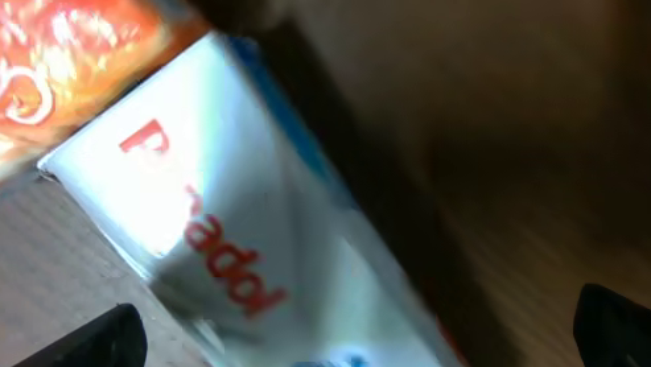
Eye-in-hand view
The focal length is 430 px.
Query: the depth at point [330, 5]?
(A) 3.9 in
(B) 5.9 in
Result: (A)
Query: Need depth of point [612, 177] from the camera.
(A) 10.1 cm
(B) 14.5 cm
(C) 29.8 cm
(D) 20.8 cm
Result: (A)
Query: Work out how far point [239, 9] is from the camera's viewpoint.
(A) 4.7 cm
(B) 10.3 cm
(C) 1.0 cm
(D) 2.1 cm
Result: (B)
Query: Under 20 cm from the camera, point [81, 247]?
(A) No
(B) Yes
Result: (B)
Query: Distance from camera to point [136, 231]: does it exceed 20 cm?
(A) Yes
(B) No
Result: (B)
